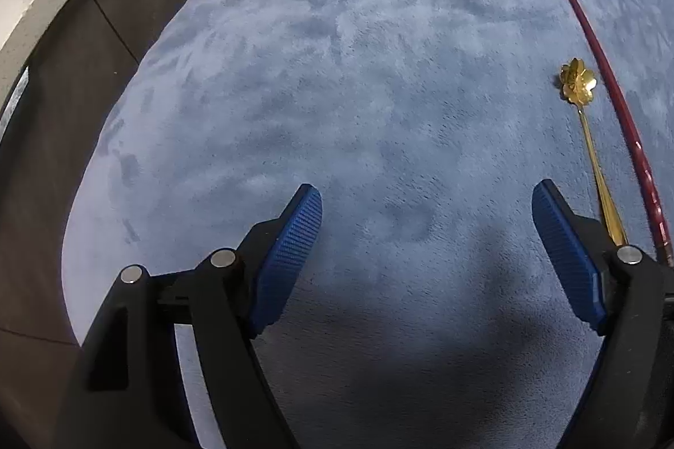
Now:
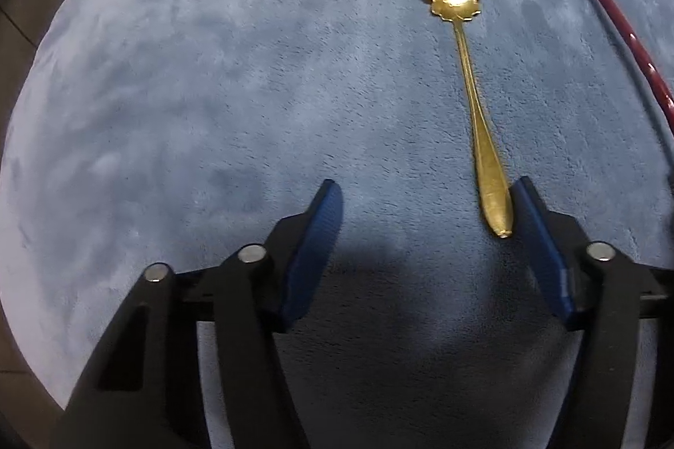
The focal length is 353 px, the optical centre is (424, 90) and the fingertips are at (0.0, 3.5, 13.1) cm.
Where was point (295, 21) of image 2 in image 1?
[458, 87]
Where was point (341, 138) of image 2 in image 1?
[501, 188]
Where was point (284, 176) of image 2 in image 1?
[453, 214]
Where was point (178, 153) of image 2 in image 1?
[352, 186]
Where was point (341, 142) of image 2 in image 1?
[501, 192]
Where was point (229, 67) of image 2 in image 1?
[401, 117]
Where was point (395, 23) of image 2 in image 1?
[538, 101]
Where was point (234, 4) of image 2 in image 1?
[400, 60]
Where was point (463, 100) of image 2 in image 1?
[586, 168]
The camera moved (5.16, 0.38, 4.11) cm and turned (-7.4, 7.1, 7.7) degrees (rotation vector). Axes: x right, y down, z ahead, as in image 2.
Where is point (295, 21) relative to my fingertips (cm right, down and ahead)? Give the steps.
Same point in image 1: (458, 87)
Lens distortion: small
Corrected for the turn = (458, 87) rotated by (7.4, -7.1, -7.7) degrees = (411, 40)
Parallax in x = 411 - 295 = 116 px
Pixels from centre = 411 - 424 = -13 px
Depth = (focal length × move right - pixels from centre × move ahead) / parallax = (353 × 5.16 - (-13) × 4.11) / 116 = (1821.48 - (-53.43)) / 116 = 1874.91 / 116 = 16.2 cm
Right of the camera ≈ -6.2 cm
Down from the camera ≈ -3.4 cm
Offset = (right, down, depth) - fingertips = (-6.2, -3.4, 16.2) - (0.0, 3.5, 13.1) = (-6.2, -6.9, 3.1) cm
If I closed now, would that point be between the fingertips? no
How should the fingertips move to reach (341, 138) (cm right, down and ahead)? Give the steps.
Same point in image 1: (501, 188)
Lens distortion: small
Corrected for the turn = (501, 188) rotated by (7.4, -7.1, -7.7) degrees = (464, 131)
Parallax in x = 464 - 341 = 123 px
Pixels from centre = 464 - 424 = 40 px
Depth = (focal length × move right - pixels from centre × move ahead) / parallax = (353 × 5.16 - 40 × 4.11) / 123 = (1821.48 - 164.4) / 123 = 1657.08 / 123 = 13.5 cm
Right of the camera = (x - centre x) × depth / focal length = (341 - 424) × 13.5 / 353 = -3.2 cm
Down from the camera = (y - centre y) × depth / focal length = (138 - 90) × 13.5 / 353 = 1.8 cm
Offset = (right, down, depth) - fingertips = (-3.2, 1.8, 13.5) - (0.0, 3.5, 13.1) = (-3.2, -1.7, 0.4) cm
If I closed now, would that point be between the fingertips? maybe
